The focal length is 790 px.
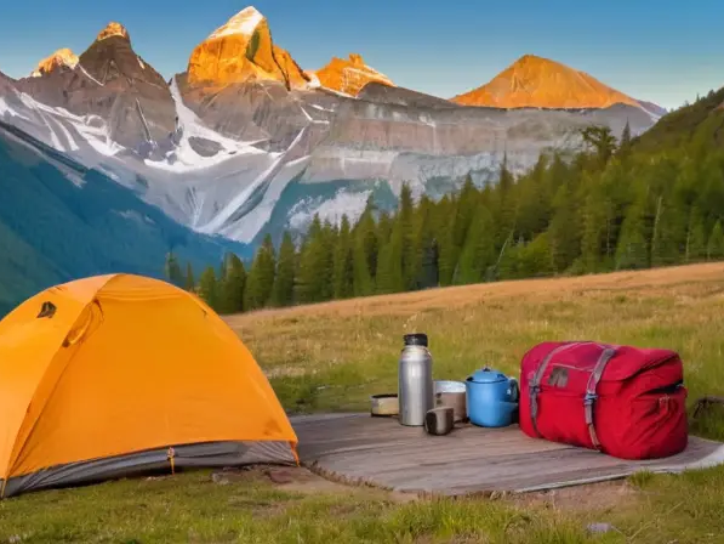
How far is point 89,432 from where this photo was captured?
9.08 metres

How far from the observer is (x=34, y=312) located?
10.1 metres

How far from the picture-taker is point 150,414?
9393 mm

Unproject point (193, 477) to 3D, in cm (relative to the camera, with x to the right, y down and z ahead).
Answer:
(-196, 239, 913)

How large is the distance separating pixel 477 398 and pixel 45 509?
226 inches

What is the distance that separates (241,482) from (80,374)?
233cm

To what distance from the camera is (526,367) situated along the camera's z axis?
10.0m

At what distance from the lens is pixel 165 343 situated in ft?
32.4

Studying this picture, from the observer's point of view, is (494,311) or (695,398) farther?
(494,311)

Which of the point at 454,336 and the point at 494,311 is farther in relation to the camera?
the point at 494,311

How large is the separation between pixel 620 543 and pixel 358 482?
11.0 ft

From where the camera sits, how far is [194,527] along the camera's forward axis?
649 centimetres

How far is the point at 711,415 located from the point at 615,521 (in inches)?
197

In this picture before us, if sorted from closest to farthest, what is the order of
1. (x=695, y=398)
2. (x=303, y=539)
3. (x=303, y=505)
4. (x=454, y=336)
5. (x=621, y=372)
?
(x=303, y=539)
(x=303, y=505)
(x=621, y=372)
(x=695, y=398)
(x=454, y=336)

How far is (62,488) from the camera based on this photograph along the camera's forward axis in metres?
8.84

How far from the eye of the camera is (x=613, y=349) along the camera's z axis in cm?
919

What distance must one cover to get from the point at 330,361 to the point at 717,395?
10.2m

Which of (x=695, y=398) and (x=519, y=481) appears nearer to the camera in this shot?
(x=519, y=481)

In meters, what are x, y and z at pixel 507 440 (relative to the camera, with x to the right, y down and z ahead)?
(1.81, 2.10, 9.92)

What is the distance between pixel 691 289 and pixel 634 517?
3114 cm

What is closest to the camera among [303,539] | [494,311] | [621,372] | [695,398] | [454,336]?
[303,539]

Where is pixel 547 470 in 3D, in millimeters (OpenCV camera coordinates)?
(1900, 2033, 8167)

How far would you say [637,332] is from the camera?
1926cm
